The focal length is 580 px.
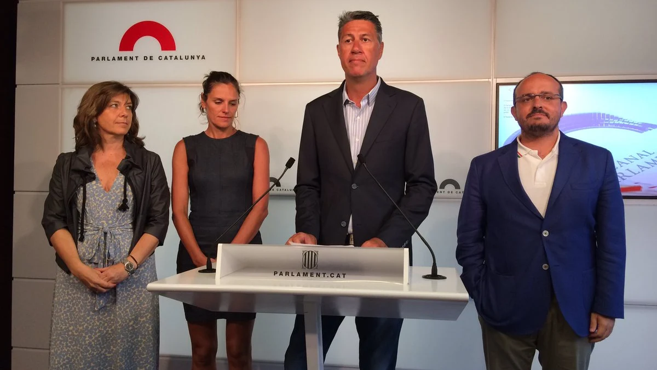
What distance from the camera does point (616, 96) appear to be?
3576mm

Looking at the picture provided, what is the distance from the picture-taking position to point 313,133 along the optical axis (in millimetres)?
2424

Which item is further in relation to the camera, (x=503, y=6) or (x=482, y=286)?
(x=503, y=6)

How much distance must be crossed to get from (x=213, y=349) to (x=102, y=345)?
1.76ft

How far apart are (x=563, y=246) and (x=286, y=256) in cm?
116

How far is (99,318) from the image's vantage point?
8.29 feet

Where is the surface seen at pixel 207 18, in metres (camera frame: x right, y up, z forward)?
(-0.84, 1.15, 3.99)

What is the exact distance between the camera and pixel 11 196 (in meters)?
4.21

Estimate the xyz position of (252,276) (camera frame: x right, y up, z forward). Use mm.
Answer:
(-221, -265, 1679)

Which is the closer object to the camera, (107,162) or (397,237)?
(397,237)

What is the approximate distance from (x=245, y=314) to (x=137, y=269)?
0.56 metres

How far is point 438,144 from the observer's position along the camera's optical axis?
12.2 ft

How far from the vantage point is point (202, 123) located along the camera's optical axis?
3988 mm

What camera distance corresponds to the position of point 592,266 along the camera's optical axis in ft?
7.39

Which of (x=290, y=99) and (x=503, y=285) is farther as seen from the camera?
(x=290, y=99)

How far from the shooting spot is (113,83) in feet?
8.80

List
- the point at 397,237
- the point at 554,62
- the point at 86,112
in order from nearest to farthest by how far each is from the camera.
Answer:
1. the point at 397,237
2. the point at 86,112
3. the point at 554,62

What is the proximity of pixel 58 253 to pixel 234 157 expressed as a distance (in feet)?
2.94

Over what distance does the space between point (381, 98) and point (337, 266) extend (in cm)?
92

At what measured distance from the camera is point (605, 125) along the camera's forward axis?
358cm

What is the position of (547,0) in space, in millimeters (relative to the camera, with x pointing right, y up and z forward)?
(1381, 1161, 3656)

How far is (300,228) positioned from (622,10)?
265 centimetres

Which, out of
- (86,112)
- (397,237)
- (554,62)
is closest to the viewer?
(397,237)
